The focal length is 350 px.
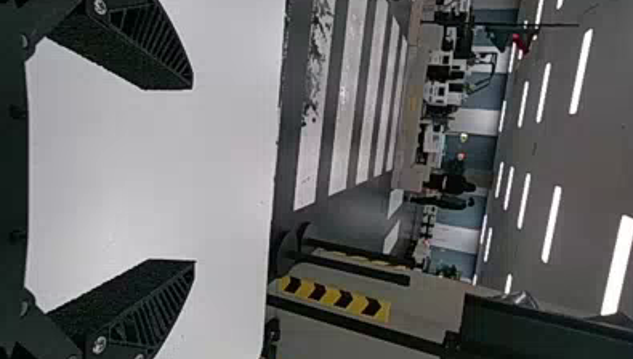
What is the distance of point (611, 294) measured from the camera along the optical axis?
3318mm

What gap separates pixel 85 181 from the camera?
0.30 metres

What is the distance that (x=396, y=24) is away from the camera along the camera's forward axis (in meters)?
4.91

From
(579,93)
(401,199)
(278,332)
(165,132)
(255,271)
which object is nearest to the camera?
(165,132)

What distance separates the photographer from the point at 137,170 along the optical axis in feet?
1.14

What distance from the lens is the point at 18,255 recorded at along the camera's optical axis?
10.1 cm

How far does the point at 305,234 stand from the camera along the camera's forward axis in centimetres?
281.0

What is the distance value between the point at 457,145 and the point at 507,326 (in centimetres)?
1155.4

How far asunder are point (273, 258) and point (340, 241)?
155.6 cm

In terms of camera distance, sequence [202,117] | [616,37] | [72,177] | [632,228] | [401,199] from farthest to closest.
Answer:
[401,199], [616,37], [632,228], [202,117], [72,177]

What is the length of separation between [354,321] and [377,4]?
3483mm

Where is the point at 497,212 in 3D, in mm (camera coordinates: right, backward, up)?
(5783, -11044, -1050)

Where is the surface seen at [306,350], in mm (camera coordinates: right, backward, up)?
(-67, -2422, -1182)

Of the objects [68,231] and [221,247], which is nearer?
[68,231]

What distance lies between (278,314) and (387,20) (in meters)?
3.68

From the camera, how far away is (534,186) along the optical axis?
277.55 inches

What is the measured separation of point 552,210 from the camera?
5.48m

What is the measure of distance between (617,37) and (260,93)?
17.831ft

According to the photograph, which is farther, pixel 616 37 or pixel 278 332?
pixel 616 37

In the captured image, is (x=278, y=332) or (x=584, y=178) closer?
(x=278, y=332)

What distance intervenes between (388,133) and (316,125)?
3003mm

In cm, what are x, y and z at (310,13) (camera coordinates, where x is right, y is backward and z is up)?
(-4.4, -233.4, 112.7)

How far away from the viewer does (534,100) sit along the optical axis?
815.9cm
